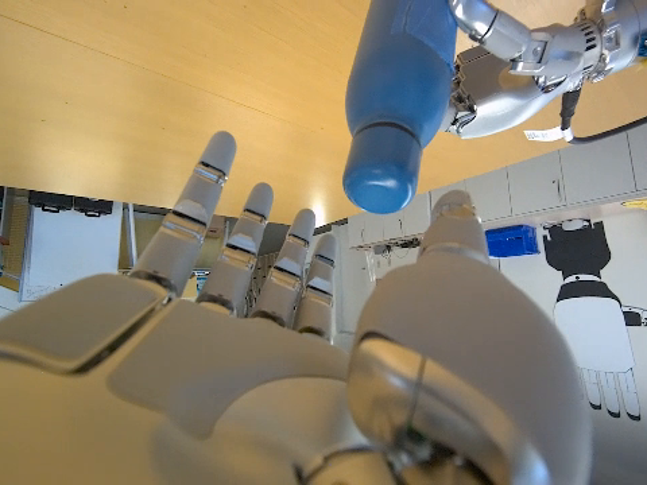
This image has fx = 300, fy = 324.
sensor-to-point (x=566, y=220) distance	3.0 m
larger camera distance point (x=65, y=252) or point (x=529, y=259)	point (x=65, y=252)
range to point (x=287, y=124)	0.8 m
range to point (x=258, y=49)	0.6 m
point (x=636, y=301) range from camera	2.7 m
